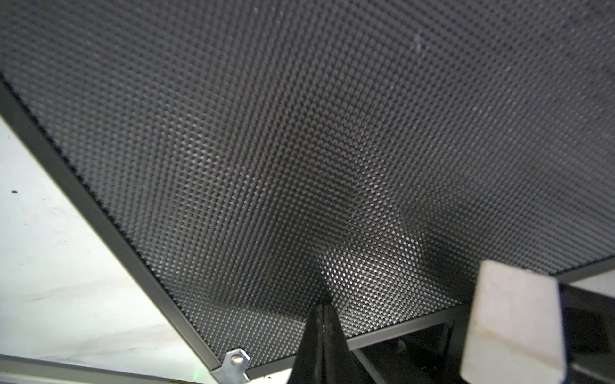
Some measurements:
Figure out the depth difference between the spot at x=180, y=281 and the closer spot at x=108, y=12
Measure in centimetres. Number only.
3.8
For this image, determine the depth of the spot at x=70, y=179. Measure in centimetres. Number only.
6.9
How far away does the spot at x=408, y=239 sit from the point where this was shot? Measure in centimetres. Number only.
9.0
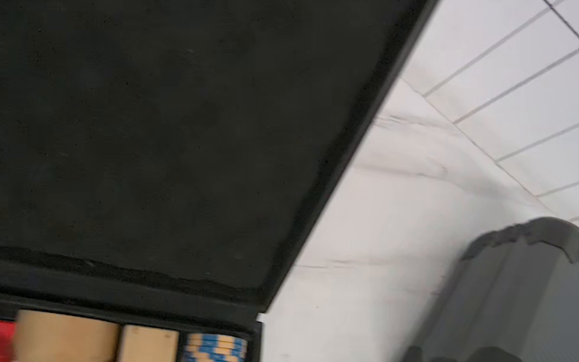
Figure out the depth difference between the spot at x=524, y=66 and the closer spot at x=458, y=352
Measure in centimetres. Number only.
16.4
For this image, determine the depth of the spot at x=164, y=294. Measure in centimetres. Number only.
22.8
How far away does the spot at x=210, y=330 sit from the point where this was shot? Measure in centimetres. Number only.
23.7
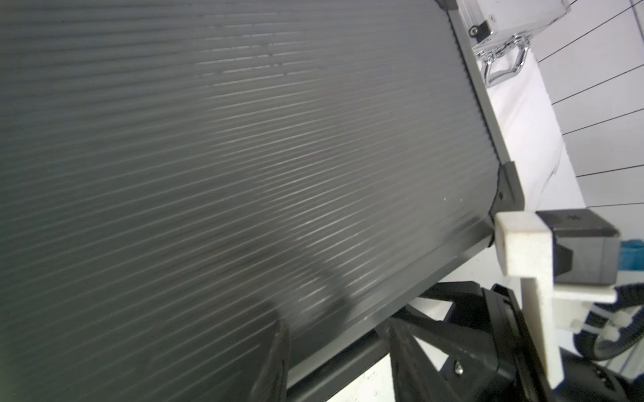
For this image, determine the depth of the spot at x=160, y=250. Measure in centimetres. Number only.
9.2
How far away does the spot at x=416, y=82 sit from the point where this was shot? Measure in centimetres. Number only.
15.7
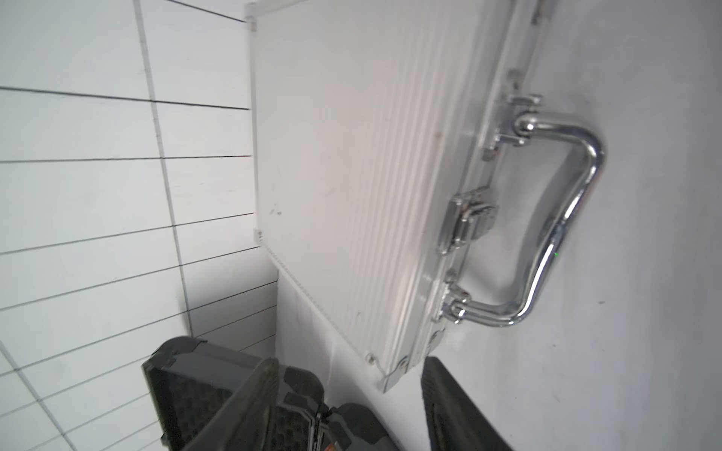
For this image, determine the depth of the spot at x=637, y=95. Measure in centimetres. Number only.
9.6
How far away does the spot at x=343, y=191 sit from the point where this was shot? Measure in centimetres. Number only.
14.7
